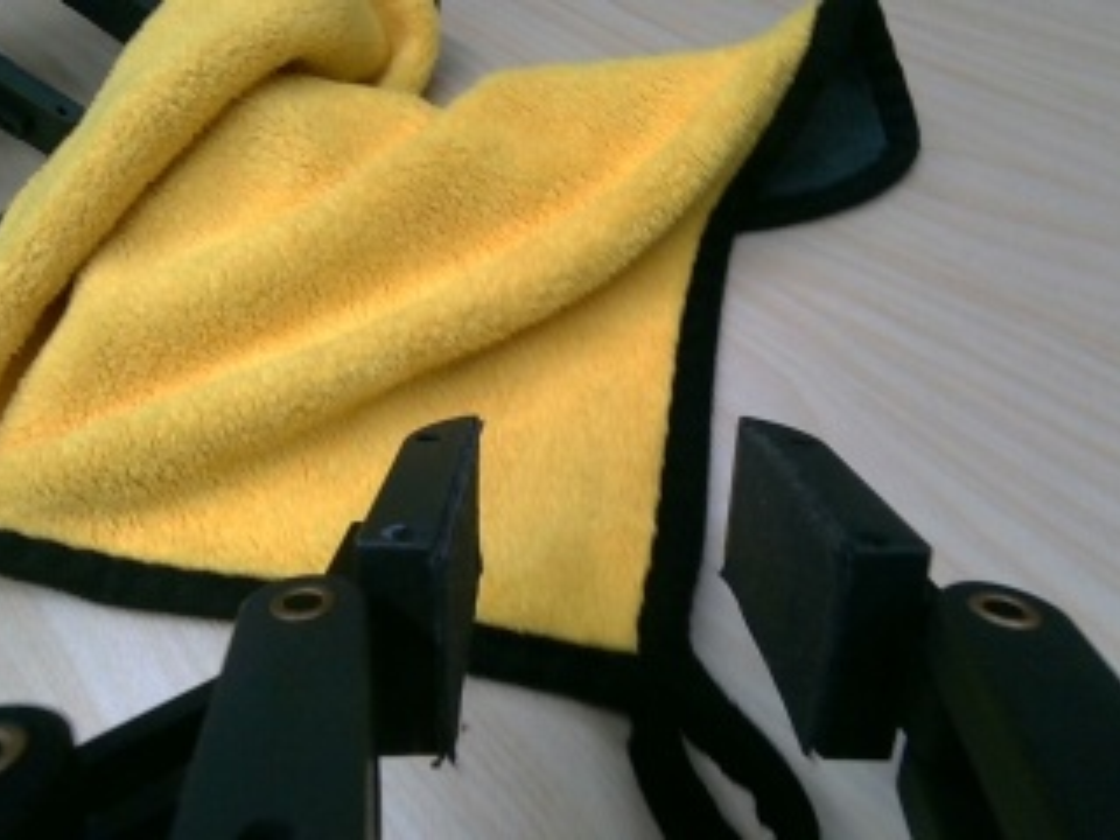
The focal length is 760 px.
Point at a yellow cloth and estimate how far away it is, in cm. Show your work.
Location: (306, 264)
Opposite edges: (17, 198), (678, 323)
Size in the image = sqrt((678 - 17)^2 + (323 - 198)^2) = 673 px
True size: about 16.9 cm
Distance = focal length * true size / size in the image = 760 * 16.9 / 673 = 19.1 cm
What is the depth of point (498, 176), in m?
0.20
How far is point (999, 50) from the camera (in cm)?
24.9
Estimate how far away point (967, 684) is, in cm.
6.1
